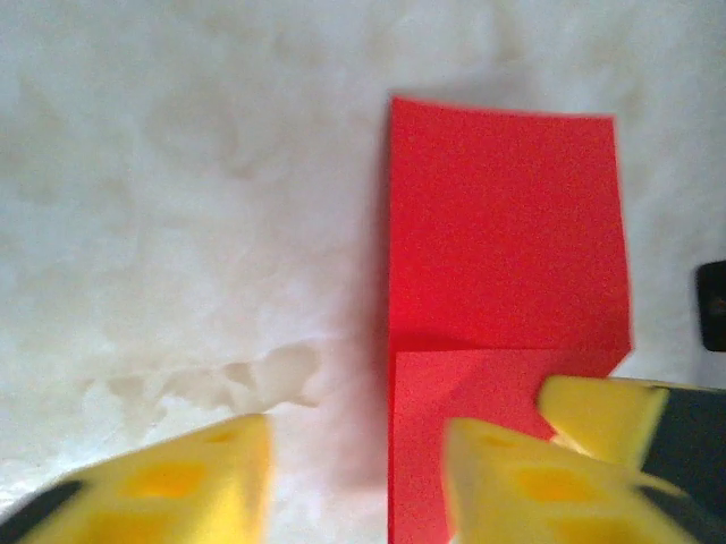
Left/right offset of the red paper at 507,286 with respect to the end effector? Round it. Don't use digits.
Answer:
Right six centimetres.
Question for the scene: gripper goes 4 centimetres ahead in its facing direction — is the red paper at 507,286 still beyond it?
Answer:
Yes.
